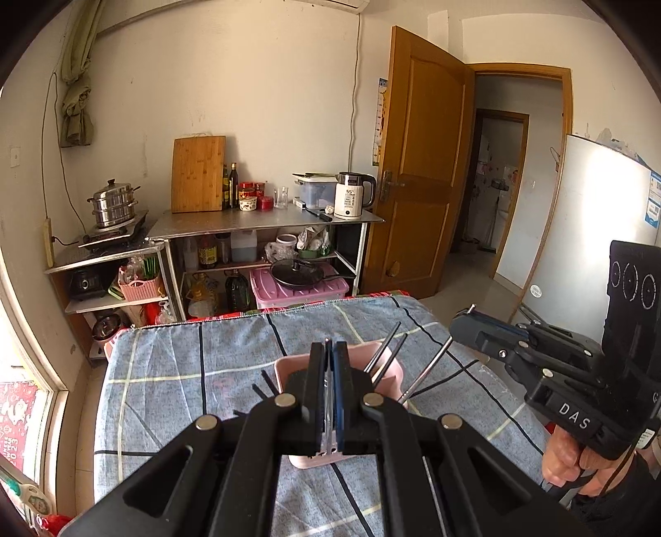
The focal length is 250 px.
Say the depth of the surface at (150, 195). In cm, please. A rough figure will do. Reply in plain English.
116 centimetres or so.

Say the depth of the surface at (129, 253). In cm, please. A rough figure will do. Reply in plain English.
84 centimetres or so.

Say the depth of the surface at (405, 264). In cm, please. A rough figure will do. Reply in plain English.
175 centimetres or so.

